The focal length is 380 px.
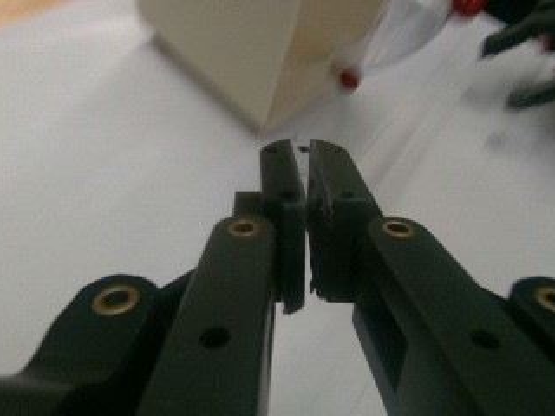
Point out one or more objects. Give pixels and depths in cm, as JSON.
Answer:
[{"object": "box", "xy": [257, 52], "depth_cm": 24.5}]

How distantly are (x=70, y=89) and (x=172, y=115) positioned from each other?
82 mm

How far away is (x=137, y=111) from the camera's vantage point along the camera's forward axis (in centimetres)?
29.7

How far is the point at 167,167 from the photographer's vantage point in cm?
27.5

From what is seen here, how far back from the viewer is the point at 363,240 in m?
0.081

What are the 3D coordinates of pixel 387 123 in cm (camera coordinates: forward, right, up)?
(35.0, 10.2, 7.8)

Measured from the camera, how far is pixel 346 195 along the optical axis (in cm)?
8.8

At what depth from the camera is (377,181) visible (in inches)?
12.18

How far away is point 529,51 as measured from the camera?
0.487 metres

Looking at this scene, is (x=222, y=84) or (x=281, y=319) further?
(x=222, y=84)

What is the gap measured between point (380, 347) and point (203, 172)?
224mm

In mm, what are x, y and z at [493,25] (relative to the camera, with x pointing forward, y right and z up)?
(508, 292, 248)

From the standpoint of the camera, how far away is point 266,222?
83 mm

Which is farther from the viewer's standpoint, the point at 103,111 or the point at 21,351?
the point at 103,111

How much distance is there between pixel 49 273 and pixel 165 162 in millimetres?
106

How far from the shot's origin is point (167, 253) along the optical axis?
0.240 metres

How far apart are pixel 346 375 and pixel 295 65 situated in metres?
0.196

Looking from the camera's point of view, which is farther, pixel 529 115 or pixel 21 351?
pixel 529 115
